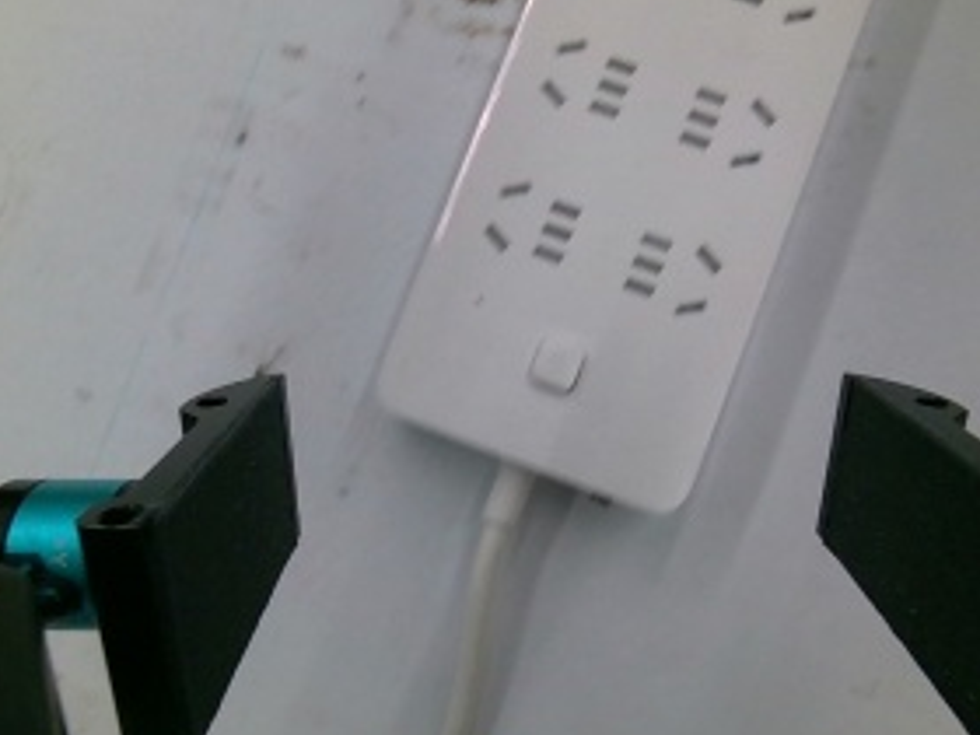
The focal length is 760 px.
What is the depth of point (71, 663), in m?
0.230
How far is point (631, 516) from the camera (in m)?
0.222
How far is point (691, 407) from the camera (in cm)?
19.4
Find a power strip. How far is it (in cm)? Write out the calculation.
Pixel: (600, 264)
Endpoints: (475, 148), (773, 260)
Apparent span = √((773 − 475)² + (260 − 148)²) = 318 px
True span ≈ 8.4 cm
Distance = focal length × true span ÷ apparent span = 760 × 8.4 ÷ 318 = 20.1 cm
